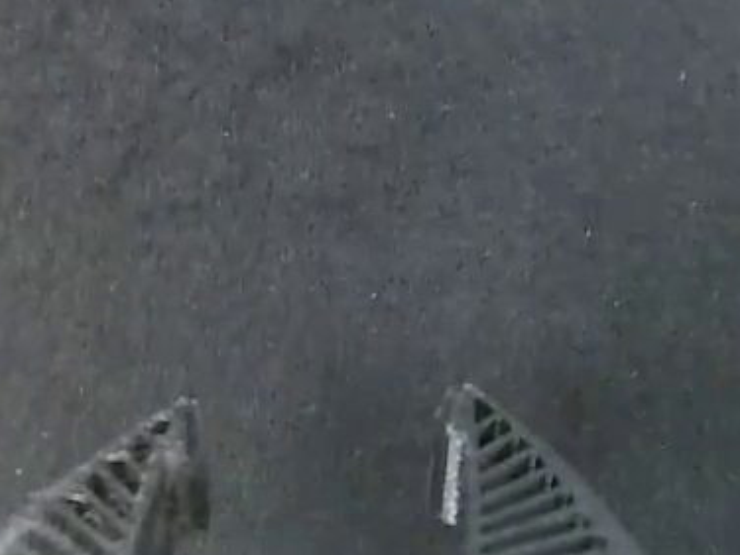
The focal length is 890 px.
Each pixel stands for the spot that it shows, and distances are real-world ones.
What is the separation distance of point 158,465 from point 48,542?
19 millimetres

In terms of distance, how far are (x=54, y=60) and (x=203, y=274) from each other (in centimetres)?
5.3

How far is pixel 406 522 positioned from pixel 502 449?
0.194 ft

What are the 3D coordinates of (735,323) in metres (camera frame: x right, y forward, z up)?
(0.076, 0.198, -0.010)

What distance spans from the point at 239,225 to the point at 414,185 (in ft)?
0.124

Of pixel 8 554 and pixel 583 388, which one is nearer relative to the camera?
pixel 8 554

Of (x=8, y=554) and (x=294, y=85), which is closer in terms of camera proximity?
(x=8, y=554)

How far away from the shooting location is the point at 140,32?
183 millimetres

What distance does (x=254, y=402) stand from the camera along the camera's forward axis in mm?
171

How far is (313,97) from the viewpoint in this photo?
7.42 inches

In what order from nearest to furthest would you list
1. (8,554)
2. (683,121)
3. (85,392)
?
(8,554) → (85,392) → (683,121)

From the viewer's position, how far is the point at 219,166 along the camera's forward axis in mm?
180

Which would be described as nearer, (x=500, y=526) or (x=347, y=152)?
(x=500, y=526)

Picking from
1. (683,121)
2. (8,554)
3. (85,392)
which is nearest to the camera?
(8,554)

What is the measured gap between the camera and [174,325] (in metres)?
0.170

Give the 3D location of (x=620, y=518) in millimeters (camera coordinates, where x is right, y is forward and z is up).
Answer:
(49, 183, -48)

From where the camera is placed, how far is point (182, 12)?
0.186 metres

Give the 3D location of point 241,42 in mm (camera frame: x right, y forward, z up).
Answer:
(-27, 188, 49)

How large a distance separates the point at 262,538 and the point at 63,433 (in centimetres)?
4.2

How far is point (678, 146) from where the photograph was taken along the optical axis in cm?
20.7

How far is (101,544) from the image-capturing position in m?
0.098

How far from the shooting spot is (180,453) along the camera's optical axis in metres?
0.118
